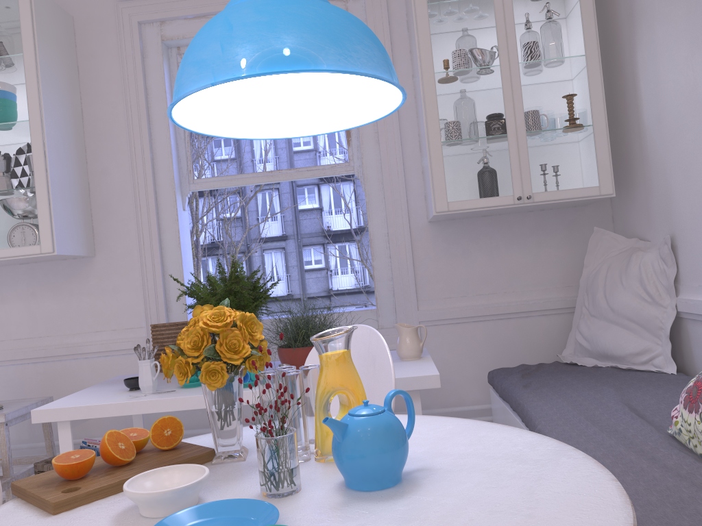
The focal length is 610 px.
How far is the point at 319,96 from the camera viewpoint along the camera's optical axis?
5.60 ft

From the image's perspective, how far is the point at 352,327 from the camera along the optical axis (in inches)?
50.4

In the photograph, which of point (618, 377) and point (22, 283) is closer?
point (618, 377)

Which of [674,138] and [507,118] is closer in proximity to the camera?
[674,138]

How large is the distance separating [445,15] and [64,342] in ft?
8.45

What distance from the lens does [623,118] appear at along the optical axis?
9.44 feet

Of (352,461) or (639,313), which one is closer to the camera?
(352,461)

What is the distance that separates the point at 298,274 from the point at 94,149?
137 inches

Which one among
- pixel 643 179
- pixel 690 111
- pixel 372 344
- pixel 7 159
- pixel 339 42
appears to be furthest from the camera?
pixel 7 159

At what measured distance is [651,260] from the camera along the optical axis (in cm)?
263

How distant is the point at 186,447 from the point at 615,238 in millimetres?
2294

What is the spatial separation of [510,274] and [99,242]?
2.20 metres

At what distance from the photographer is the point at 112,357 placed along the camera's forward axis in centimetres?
327

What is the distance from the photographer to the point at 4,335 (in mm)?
3311

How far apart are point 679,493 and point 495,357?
1.89 m

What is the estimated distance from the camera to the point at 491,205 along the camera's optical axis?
2.77 metres

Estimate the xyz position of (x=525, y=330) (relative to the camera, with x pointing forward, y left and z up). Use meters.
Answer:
(3.15, -0.90, -0.35)

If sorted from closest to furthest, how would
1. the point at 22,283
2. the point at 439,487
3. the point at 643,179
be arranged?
the point at 439,487
the point at 643,179
the point at 22,283

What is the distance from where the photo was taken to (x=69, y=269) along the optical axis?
130 inches

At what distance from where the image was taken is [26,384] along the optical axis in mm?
3302

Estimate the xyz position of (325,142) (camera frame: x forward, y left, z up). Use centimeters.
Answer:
(337, 14, 67)

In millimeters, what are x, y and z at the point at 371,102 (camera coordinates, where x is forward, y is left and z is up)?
(1628, -56, 431)

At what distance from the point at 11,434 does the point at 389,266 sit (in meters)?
2.24
